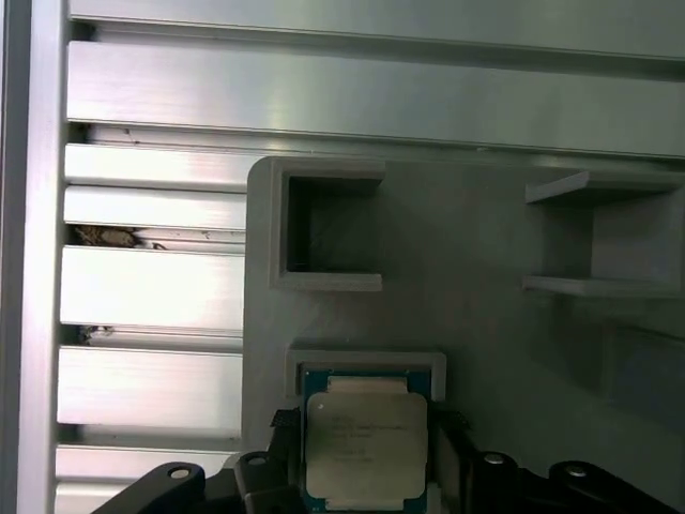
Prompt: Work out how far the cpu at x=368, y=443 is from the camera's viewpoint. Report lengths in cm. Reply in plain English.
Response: In camera coordinates, the cpu at x=368, y=443 has a depth of 14.1 cm.

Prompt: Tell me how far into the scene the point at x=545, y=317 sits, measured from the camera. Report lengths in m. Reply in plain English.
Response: The camera sees the point at x=545, y=317 at a depth of 0.164 m.

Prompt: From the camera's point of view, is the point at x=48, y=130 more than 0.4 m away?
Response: No.

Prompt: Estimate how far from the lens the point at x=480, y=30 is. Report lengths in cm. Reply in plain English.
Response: In camera coordinates, the point at x=480, y=30 has a depth of 16.7 cm.

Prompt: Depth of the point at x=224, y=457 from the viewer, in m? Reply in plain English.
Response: Along the camera's viewing axis, the point at x=224, y=457 is 0.166 m out.

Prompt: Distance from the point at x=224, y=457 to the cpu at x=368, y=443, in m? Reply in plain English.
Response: The real-world distance between the cpu at x=368, y=443 and the point at x=224, y=457 is approximately 0.063 m.

